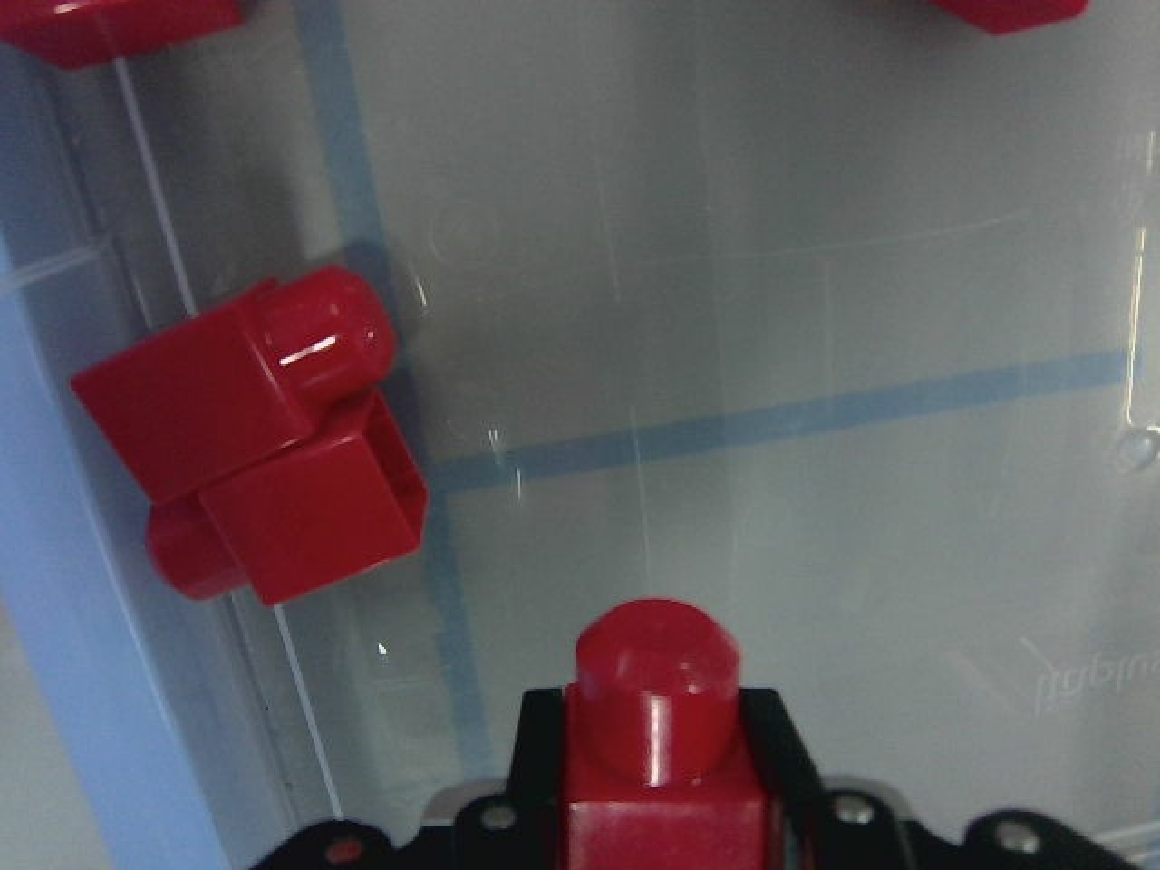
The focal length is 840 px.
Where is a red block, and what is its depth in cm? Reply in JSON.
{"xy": [662, 787], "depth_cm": 12.3}
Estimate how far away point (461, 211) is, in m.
0.20
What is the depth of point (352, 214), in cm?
19.5
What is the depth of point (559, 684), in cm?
24.7
